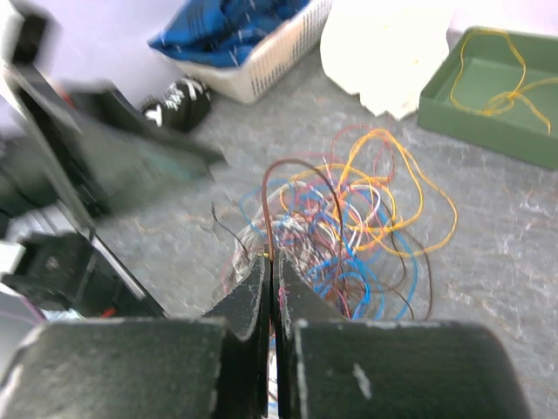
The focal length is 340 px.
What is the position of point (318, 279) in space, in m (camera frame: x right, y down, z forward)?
(0.053, 0.089, 0.439)

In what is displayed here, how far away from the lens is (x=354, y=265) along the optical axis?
44.0cm

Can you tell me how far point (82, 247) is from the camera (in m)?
0.42

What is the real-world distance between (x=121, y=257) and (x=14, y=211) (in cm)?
30.6

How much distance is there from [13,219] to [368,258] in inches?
14.71

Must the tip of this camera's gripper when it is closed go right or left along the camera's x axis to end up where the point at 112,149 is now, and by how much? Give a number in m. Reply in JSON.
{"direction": "left", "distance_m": 0.101}

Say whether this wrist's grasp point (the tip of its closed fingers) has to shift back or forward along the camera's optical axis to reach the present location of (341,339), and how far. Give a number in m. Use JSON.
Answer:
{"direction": "back", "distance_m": 0.116}

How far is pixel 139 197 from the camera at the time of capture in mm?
223

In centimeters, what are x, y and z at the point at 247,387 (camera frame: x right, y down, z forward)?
(-0.5, 2.9, 5.6)

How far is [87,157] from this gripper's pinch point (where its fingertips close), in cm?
14.5

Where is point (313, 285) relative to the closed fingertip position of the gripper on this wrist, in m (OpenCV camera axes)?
(0.048, 0.076, 0.288)

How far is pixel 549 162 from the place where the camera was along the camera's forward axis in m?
0.44

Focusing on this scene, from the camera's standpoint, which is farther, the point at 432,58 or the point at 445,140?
the point at 432,58

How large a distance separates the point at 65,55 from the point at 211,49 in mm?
266

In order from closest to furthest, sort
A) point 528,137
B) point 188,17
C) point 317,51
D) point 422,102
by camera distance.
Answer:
point 528,137
point 422,102
point 188,17
point 317,51

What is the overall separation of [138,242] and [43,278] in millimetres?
181

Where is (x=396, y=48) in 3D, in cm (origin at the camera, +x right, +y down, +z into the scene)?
(19.2, -26.1, 54.6)

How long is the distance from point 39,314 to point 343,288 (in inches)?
18.43

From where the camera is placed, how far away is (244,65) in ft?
1.80

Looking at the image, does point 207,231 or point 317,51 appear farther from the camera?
point 317,51

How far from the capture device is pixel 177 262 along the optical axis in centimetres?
51.3

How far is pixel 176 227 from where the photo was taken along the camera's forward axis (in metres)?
0.55

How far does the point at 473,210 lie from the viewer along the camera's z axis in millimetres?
443

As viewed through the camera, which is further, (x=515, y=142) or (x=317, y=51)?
(x=317, y=51)

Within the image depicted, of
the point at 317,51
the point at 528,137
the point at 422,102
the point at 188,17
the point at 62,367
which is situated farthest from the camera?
the point at 317,51

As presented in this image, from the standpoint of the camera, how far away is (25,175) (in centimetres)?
23.8

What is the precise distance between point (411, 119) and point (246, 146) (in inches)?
11.07
